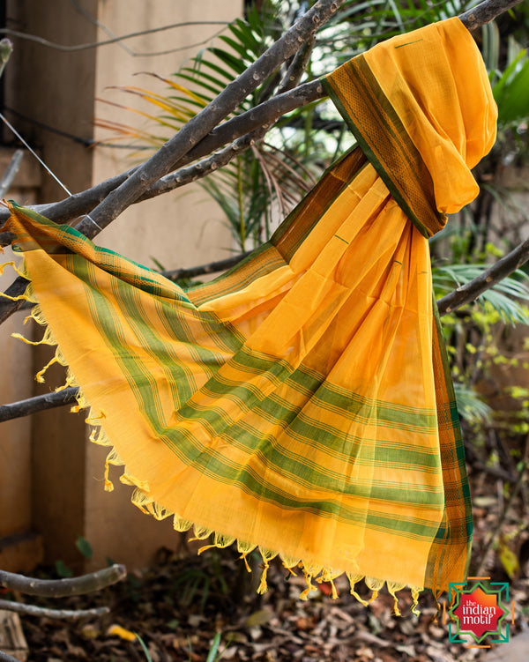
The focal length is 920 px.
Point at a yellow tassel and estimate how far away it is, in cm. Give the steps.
Location: (42, 340)
Edge pixels: (11, 337), (54, 339)
Span in pixels = √((54 − 11)² + (339 − 337)²) = 43 px
Physical span ≈ 7.0 cm
Depth = focal length × physical span / span in pixels = 920 × 7.0 / 43 = 149.8 cm
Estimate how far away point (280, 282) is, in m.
1.706
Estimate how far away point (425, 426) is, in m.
1.633
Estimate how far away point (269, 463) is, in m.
1.579
